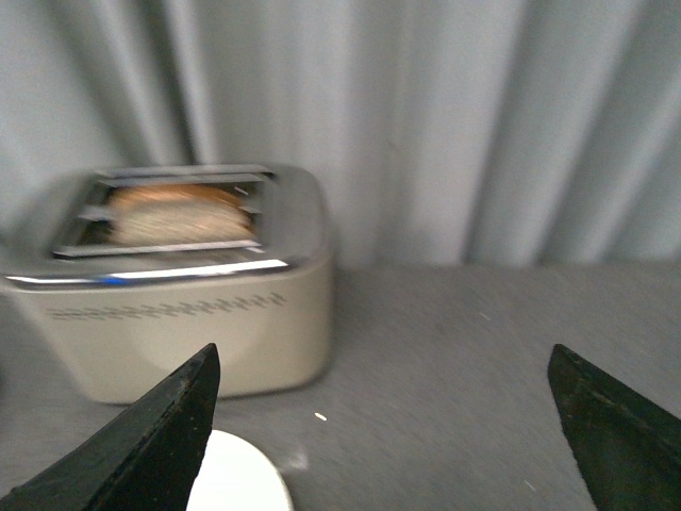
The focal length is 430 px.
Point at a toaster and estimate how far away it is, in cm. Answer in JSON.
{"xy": [123, 313], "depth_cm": 31.2}
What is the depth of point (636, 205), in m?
0.553
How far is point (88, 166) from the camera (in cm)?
43.8
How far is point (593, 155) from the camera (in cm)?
50.9
